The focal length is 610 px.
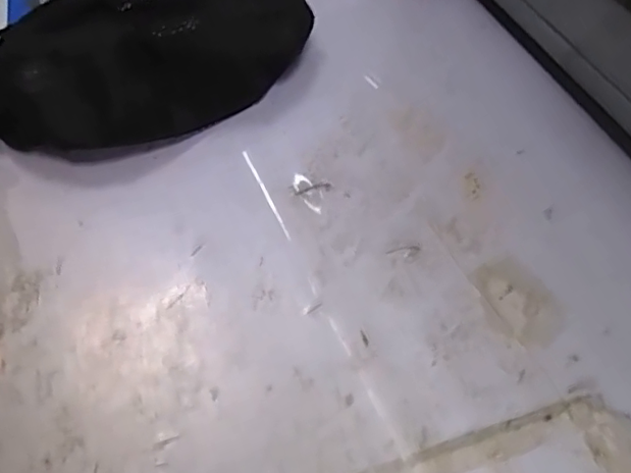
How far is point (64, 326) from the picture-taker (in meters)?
0.346

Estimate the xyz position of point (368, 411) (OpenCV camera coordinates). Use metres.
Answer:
(0.028, 0.093, 0.334)

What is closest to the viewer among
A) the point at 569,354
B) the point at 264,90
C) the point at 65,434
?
the point at 65,434

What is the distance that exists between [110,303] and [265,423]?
116 millimetres

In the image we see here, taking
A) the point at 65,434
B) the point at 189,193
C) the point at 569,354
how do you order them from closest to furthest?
the point at 65,434
the point at 569,354
the point at 189,193

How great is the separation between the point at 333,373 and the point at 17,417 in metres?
0.170

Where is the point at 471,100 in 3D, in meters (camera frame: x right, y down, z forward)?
(0.123, -0.109, 0.491)

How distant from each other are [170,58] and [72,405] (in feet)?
0.801

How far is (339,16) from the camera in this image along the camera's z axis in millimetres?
539

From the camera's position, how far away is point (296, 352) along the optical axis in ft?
1.148

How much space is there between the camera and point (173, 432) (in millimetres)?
321

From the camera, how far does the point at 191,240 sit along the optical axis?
38.9 cm

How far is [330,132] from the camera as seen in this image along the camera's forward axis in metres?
0.452

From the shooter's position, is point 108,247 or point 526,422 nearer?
point 526,422

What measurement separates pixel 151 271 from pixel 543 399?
235 millimetres

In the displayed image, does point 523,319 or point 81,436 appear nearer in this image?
point 81,436

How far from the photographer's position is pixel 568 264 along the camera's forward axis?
1.295ft

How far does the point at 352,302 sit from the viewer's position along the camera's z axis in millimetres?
373

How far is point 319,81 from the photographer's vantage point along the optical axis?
0.484 meters

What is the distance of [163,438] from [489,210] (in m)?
0.254

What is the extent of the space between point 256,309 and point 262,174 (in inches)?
4.30

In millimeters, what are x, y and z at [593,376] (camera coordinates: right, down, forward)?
(153, 77, 355)

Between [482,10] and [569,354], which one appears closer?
[569,354]
